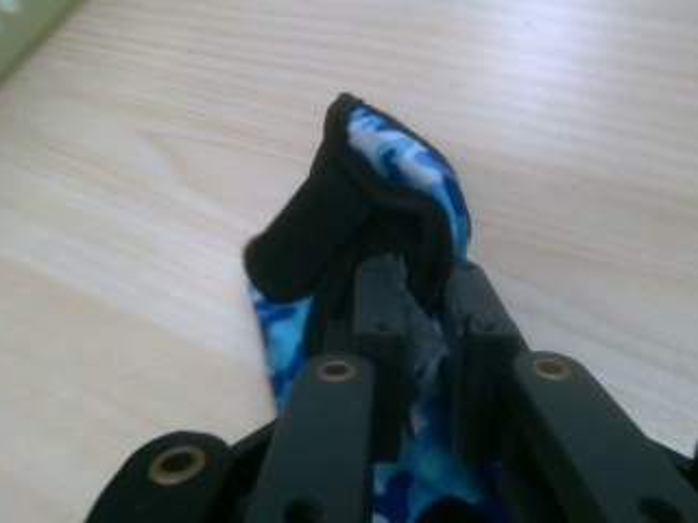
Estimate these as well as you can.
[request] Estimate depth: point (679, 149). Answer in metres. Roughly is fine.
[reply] approximately 0.16 metres
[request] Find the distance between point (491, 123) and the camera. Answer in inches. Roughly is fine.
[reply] approximately 7 inches
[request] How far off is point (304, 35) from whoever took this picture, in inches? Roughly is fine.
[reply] approximately 9 inches
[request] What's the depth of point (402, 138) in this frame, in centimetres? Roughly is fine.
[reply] approximately 13 centimetres
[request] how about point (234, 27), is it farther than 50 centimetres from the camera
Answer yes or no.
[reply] no
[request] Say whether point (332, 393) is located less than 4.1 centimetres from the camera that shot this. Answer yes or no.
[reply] no
